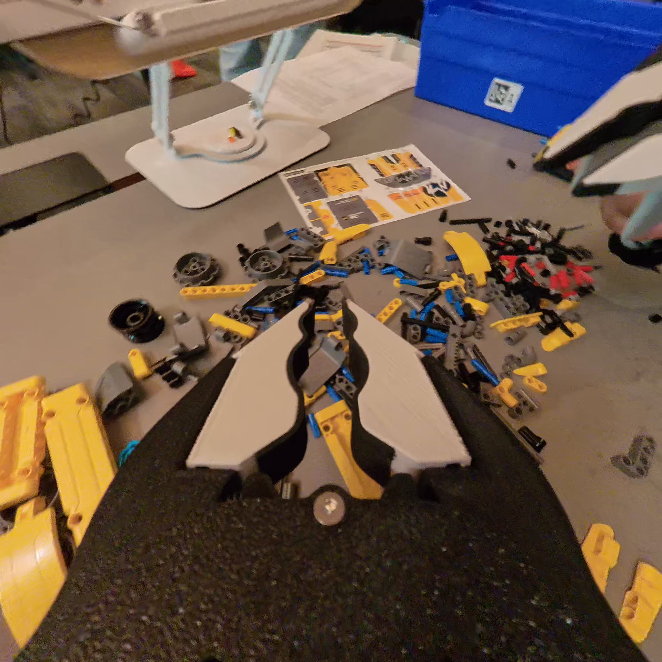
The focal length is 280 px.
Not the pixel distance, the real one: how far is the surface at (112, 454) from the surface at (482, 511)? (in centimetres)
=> 19.8
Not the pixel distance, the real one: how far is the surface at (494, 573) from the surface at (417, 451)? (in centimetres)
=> 2.5
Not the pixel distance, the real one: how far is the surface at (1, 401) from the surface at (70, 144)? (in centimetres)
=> 36.8
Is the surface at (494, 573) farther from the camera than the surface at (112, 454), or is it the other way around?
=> surface at (112, 454)
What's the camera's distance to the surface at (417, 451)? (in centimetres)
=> 6.6
